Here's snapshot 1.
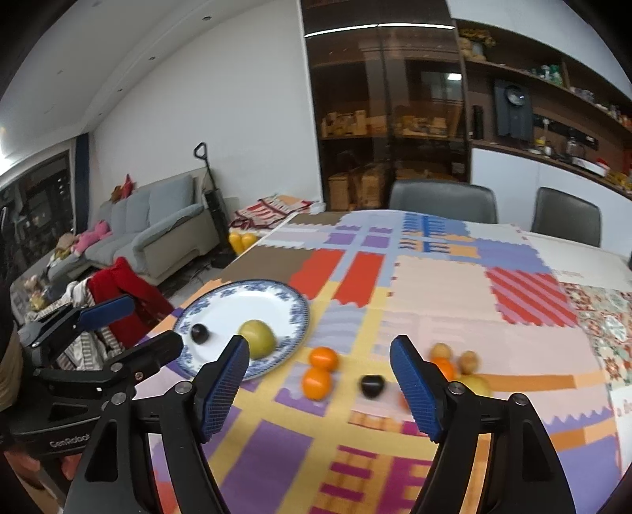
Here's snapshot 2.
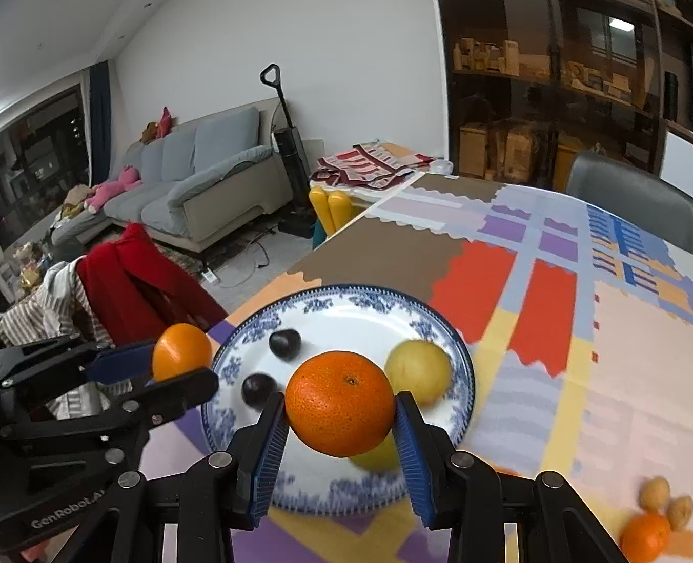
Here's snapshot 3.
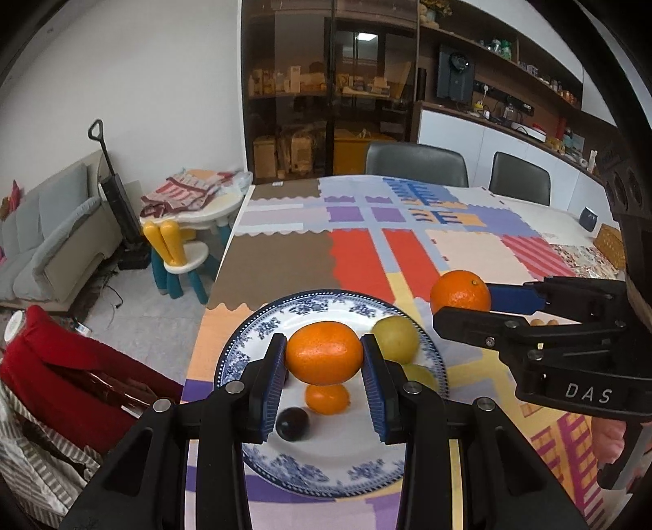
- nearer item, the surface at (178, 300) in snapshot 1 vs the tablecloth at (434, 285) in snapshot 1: The tablecloth at (434, 285) in snapshot 1
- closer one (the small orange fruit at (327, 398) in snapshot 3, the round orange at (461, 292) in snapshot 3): The round orange
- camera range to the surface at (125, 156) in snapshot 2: 3.142m
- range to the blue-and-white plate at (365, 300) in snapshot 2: 0.306m
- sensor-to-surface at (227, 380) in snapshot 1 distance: 0.084m
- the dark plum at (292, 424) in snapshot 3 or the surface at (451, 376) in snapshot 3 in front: The dark plum at (292, 424) in snapshot 3
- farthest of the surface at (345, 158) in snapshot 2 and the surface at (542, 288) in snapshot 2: The surface at (345, 158) in snapshot 2
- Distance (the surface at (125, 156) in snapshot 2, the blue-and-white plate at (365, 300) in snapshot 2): 4.379m
